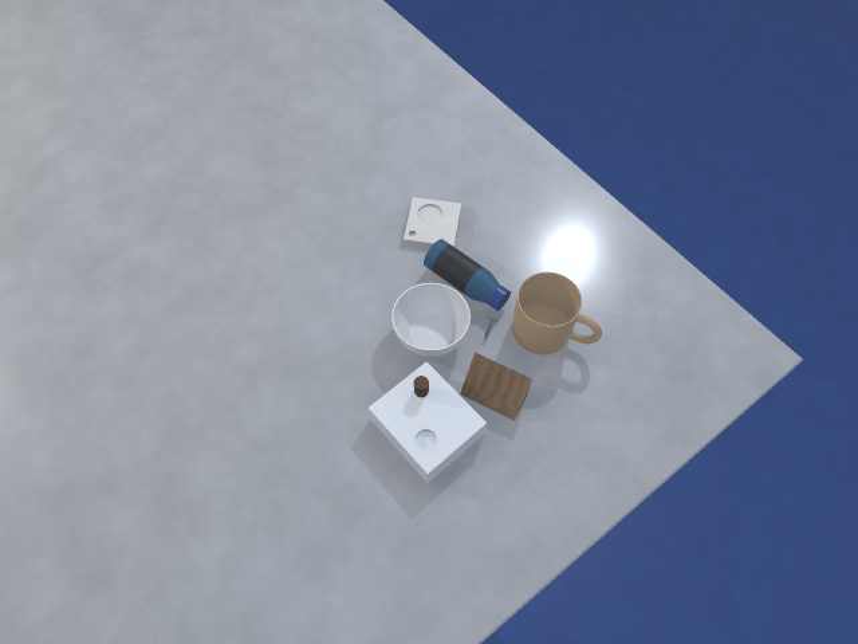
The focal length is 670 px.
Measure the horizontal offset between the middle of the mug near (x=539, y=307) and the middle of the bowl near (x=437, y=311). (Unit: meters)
0.140 m.

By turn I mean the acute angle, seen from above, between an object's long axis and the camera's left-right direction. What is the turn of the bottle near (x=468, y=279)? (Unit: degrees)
40 deg.

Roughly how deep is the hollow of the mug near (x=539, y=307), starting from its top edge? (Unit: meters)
0.069 m.

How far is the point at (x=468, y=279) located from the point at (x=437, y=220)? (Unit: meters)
0.127 m.

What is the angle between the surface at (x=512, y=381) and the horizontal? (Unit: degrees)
57 deg.

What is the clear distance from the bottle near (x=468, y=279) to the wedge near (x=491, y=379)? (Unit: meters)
0.083 m.

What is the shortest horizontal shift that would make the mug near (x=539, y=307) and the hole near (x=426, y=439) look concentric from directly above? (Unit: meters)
0.216 m.

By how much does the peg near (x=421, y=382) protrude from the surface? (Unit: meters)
0.023 m.

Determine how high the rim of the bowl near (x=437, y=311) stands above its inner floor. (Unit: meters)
0.042 m.

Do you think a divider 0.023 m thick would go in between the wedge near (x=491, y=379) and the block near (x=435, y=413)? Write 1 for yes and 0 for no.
0

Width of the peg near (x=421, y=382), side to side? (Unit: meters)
0.017 m.

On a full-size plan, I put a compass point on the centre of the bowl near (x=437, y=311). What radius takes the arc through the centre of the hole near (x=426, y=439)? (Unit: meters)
0.152 m.

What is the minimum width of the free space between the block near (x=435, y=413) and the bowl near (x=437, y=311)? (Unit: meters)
0.009 m.

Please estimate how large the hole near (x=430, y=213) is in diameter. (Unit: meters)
0.035 m.

